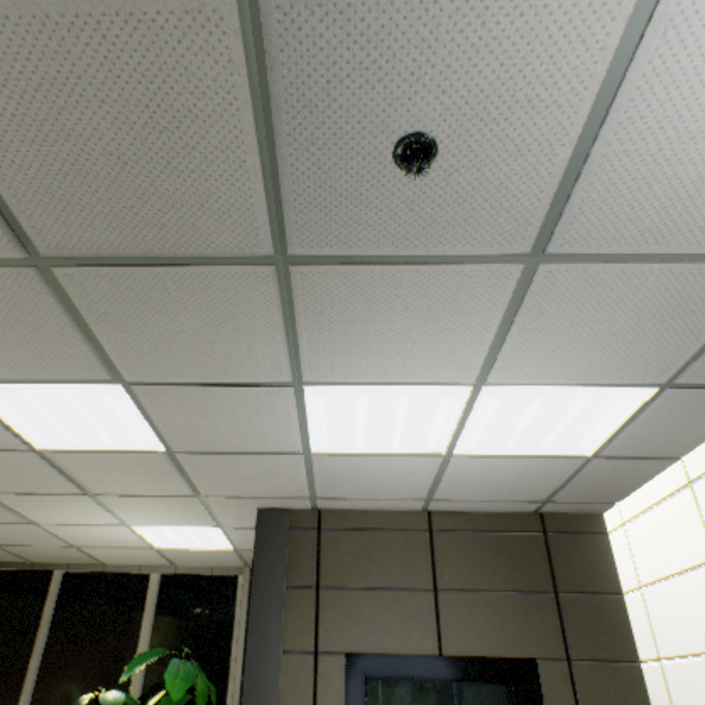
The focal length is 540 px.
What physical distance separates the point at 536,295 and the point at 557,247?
11.2 inches

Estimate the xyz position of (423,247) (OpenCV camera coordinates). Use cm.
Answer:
(27, -40, 214)

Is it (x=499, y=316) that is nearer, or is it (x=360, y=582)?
(x=499, y=316)

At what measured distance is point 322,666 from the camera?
4.23 m

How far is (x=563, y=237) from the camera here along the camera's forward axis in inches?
83.2

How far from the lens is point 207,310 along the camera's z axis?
96.3 inches

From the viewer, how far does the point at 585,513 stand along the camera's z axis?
16.4 ft

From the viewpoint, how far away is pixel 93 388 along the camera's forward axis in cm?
303

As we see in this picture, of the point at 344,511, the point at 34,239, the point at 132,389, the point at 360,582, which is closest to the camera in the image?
the point at 34,239

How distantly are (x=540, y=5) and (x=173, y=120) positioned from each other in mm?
1058

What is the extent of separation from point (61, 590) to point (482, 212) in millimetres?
7762

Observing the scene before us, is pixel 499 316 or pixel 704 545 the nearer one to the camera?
pixel 499 316

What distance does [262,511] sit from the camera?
4.88 m

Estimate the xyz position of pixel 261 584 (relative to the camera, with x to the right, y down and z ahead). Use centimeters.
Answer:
(-80, 200, 453)

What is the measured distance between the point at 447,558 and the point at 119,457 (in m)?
2.88

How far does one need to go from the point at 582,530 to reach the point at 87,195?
4755 mm

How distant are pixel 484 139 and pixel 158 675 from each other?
24.2ft

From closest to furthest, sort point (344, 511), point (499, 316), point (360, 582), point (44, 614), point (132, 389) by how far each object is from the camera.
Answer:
point (499, 316), point (132, 389), point (360, 582), point (344, 511), point (44, 614)

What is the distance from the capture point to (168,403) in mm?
3195

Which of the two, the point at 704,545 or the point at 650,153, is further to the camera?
the point at 704,545

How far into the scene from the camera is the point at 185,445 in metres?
3.73

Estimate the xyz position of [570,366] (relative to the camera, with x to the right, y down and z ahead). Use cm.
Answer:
(111, 8, 288)

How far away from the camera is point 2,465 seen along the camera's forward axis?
13.3ft
